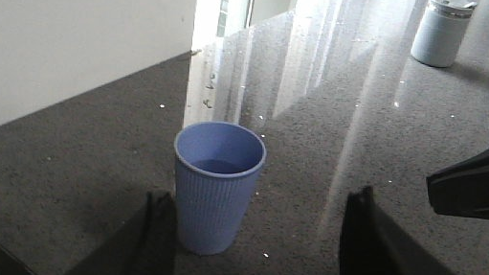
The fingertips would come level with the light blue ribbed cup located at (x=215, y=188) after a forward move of 0.242 meters.
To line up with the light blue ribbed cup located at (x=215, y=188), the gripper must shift left.
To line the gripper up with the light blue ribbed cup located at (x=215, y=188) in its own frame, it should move 0.035 meters to the left and 0.141 meters down.
